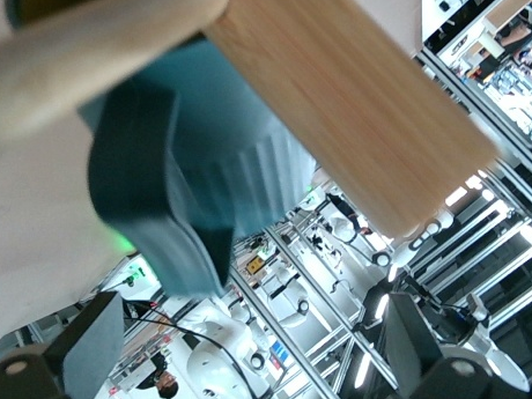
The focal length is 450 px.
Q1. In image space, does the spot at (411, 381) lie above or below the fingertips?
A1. below

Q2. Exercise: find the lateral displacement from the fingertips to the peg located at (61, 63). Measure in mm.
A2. left by 26

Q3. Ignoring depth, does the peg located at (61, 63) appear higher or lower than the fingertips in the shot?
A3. higher

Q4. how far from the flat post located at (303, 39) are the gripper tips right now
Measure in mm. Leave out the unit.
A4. 117

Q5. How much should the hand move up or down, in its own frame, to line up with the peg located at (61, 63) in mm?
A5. up by 84

